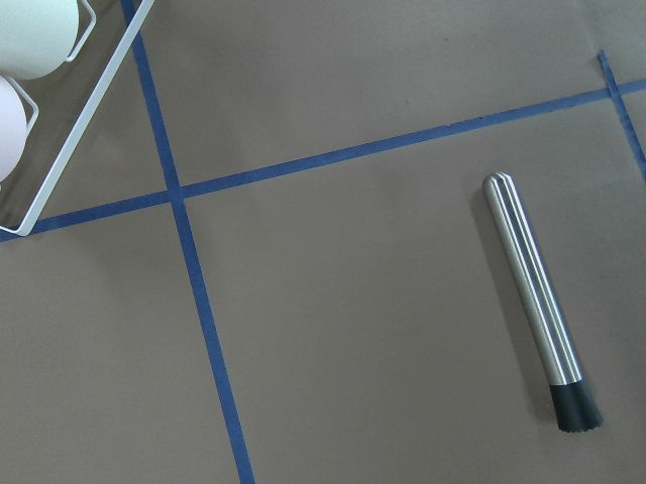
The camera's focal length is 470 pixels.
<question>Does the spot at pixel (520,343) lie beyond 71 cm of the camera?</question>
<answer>No</answer>
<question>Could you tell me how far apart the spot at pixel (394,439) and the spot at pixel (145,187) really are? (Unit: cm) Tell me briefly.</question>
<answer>Best guess: 27.1 cm.</answer>
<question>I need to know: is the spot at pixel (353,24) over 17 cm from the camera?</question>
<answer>Yes</answer>
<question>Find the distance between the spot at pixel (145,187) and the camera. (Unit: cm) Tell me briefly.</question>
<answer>About 36.3 cm.</answer>
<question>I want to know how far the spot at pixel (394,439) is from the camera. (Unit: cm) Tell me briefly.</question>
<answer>Depth: 35.7 cm.</answer>
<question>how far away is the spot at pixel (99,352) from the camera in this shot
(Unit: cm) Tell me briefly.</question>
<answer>34.0 cm, roughly.</answer>
